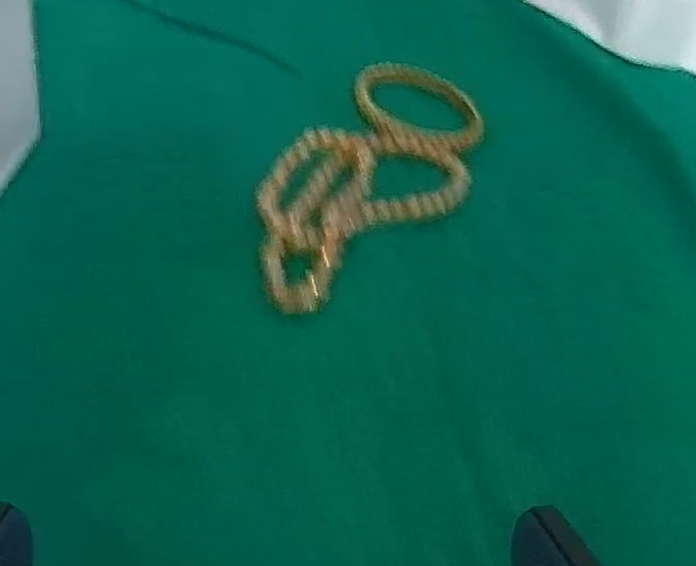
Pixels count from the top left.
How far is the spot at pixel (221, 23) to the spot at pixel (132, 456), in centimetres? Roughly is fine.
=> 25 centimetres.
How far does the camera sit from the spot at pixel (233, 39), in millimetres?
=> 325 millimetres.
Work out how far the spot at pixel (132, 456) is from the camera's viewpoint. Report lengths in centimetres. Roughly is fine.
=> 18 centimetres.
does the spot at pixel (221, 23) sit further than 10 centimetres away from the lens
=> Yes.
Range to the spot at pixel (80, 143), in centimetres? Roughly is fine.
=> 25 centimetres.
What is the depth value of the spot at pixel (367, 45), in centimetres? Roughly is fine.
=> 35 centimetres.
